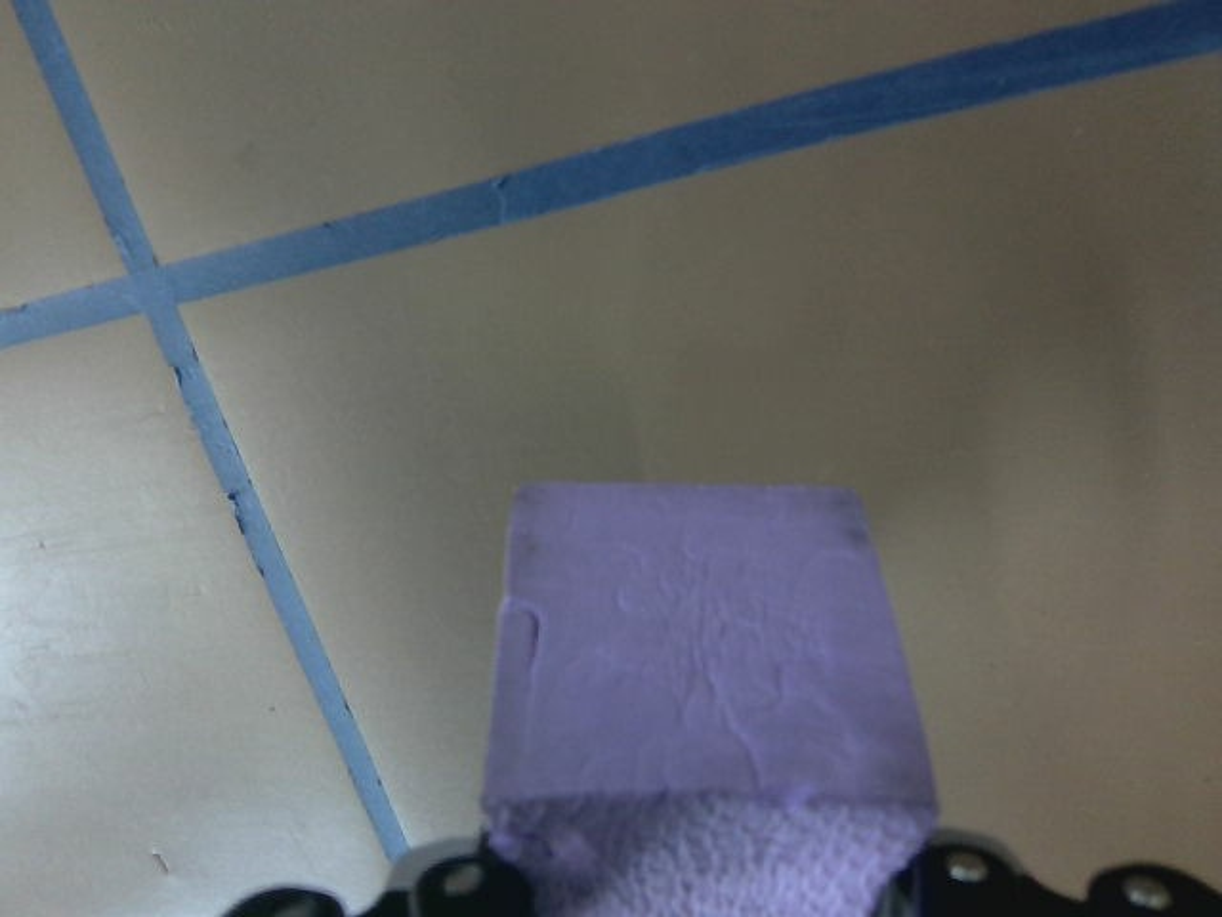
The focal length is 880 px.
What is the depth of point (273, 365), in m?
0.227
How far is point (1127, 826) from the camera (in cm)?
22.3
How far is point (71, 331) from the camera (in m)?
0.238
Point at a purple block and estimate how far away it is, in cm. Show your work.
Position in the image: (707, 749)
Opposite edges: (495, 701), (913, 701)
Size in the image = 913 - 495 = 418 px
True size: about 5.9 cm
Depth = focal length * true size / size in the image = 880 * 5.9 / 418 = 12.4 cm
